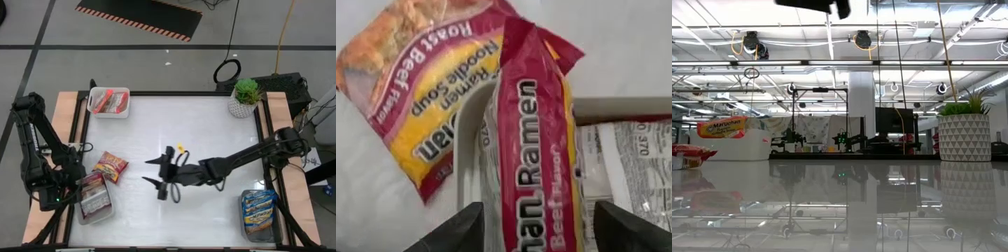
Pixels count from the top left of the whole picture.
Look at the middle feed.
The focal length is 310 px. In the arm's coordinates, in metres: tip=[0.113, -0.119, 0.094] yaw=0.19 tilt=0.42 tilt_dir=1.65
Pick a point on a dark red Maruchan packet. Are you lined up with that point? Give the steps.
Dark red Maruchan packet: pixel (530, 226)
Where the gripper would land: (538, 216)
Error right in the picture ≈ -0.004 m
Error up in the picture ≈ -0.002 m
Picture right, in the arm's axes = (cos(yaw), sin(yaw)) = (cos(0.19), sin(0.19)) = (0.982, 0.189)
Picture up, in the arm's axes = (-sin(yaw), cos(yaw)) = (-0.189, 0.982)
Move = error right * picture right + error up * picture up = -0.004 * (0.982, 0.189) + (-0.002) * (-0.189, 0.982) = (-0.004, -0.003) m
Goal = tip + move = (0.113, -0.119) + (-0.004, -0.003) = (0.109, -0.122) m
Distance to move = sqrt((-0.004)^2 + (-0.003)^2) = 0.005 m
Lined up (within 0.02 m)? 0.005 < 0.02, so yes
